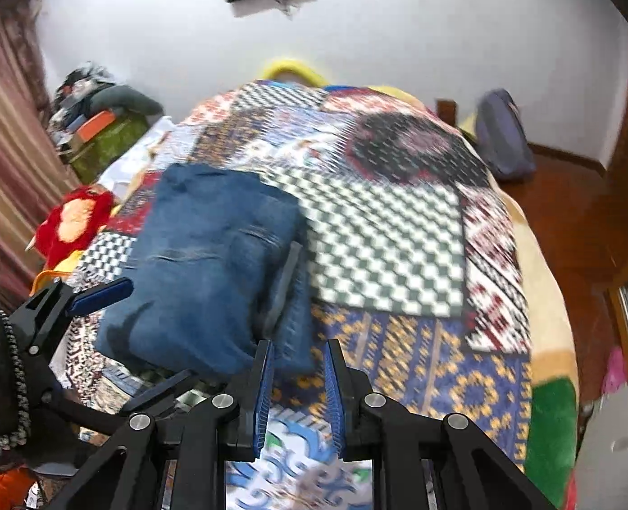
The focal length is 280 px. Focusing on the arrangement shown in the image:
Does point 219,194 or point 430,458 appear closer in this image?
point 430,458

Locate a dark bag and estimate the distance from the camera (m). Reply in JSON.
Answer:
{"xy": [503, 133], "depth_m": 1.036}

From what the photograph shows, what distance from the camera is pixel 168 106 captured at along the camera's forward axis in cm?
145.1

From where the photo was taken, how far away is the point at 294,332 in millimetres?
209

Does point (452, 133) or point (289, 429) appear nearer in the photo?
point (289, 429)

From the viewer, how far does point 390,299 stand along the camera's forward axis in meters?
0.277

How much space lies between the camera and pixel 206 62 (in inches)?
48.04

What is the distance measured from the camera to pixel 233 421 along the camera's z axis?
0.068 metres

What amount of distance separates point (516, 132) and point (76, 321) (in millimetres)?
1780

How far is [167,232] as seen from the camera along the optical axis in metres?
0.288

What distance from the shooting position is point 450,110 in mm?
712

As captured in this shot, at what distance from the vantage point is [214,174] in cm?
30.0

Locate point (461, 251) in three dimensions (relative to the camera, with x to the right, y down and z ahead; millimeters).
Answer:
(166, -7, 279)

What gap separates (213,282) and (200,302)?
0.80 inches

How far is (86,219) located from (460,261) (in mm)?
867

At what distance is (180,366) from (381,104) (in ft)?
2.106

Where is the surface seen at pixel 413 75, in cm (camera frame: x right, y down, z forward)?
(52.8, -94.5, 115.6)
